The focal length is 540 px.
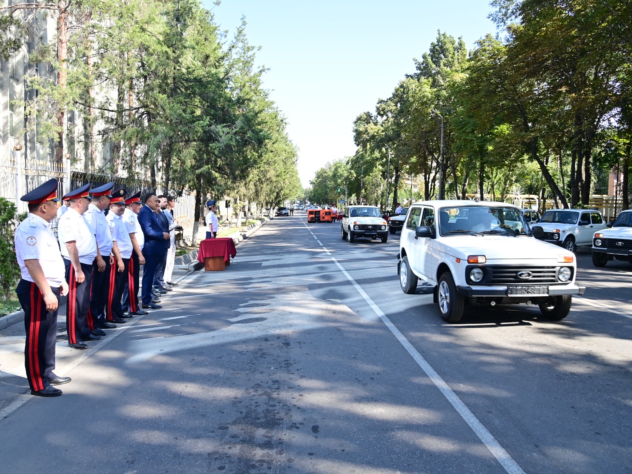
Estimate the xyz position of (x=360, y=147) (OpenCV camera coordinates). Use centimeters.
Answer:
(557, -1109, 6756)

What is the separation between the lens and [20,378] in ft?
18.8

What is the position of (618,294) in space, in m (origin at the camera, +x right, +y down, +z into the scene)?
(6.25, 1.18, 11.38)

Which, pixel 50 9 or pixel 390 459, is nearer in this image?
pixel 390 459

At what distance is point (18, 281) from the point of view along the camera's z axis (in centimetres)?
1010

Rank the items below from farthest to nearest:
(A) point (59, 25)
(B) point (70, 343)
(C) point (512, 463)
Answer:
(A) point (59, 25) → (B) point (70, 343) → (C) point (512, 463)

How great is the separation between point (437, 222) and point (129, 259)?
517cm

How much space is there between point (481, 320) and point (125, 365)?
5.25 metres

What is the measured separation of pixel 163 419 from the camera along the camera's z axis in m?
4.55

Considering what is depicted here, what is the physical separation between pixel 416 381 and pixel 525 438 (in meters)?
1.44

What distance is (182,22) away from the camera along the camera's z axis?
64.1 feet

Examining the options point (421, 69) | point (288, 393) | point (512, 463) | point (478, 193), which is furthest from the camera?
point (478, 193)

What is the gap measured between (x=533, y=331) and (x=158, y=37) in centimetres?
1494

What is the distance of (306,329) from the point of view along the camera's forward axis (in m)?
7.85

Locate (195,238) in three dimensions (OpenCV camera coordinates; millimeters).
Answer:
(-5769, 54, 25850)

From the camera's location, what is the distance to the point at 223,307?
9.71 m

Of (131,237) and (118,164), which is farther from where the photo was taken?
(118,164)

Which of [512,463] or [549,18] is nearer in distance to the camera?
[512,463]

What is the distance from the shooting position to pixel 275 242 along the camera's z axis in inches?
1099

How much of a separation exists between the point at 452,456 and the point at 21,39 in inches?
916

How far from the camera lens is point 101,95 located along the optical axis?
22879 mm

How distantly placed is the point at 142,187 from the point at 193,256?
16.8 ft

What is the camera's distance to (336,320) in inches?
334
